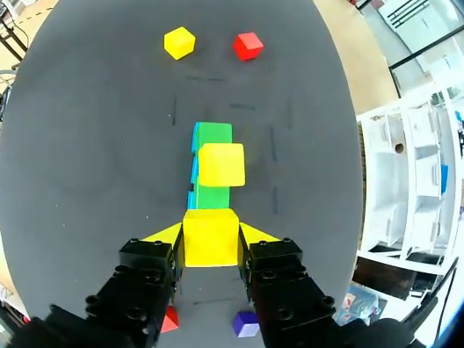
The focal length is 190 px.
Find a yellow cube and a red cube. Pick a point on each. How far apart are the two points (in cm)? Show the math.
Yellow cube: pixel (221, 160), depth ≈ 13.2 cm
Red cube: pixel (248, 46), depth ≈ 22.3 cm
Offset in the image plane ≈ 16.3 cm
Depth offset = 22.3 − 13.2 = 9.1 cm
Distance = √(offset in the image plane² + depth offset²) = √(16.3² + 9.1²) = 18.7 cm
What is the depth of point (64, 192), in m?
0.173
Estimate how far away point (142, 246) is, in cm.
7.5
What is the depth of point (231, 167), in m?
0.133
